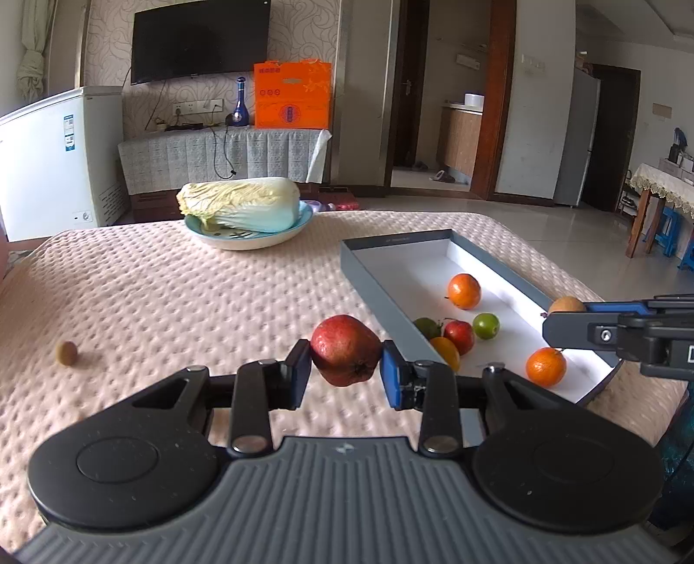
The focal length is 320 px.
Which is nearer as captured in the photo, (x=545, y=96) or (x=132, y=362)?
(x=132, y=362)

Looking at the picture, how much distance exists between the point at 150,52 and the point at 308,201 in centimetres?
150.9

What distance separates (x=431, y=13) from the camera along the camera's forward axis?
8.650ft

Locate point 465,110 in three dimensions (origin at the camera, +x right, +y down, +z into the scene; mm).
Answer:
(1232, -1664, 2887)

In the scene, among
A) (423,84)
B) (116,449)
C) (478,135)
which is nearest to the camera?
(116,449)

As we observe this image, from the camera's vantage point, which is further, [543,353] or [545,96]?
[545,96]

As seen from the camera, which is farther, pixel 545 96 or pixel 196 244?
pixel 545 96

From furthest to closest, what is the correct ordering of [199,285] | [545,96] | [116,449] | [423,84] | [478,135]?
[423,84] > [478,135] > [545,96] > [199,285] > [116,449]

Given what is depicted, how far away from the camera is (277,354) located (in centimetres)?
27.8

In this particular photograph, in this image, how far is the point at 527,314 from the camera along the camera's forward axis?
0.333m

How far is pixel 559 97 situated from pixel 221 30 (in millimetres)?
2838

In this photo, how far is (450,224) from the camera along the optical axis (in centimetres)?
60.0

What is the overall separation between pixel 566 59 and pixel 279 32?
253.9 centimetres

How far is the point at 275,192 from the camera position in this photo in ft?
1.485

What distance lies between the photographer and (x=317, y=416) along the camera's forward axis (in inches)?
8.81

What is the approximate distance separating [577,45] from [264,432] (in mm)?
3814

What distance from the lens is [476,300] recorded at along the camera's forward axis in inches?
13.20

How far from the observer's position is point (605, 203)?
3073mm

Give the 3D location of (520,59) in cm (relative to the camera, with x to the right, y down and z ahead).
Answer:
(145.1, -176.6, 195.8)

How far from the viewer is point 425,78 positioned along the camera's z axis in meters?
3.064

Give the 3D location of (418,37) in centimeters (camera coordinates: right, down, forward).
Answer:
(79.7, -256.3, 279.2)

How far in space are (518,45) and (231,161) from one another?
242.5cm

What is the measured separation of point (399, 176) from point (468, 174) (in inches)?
28.26
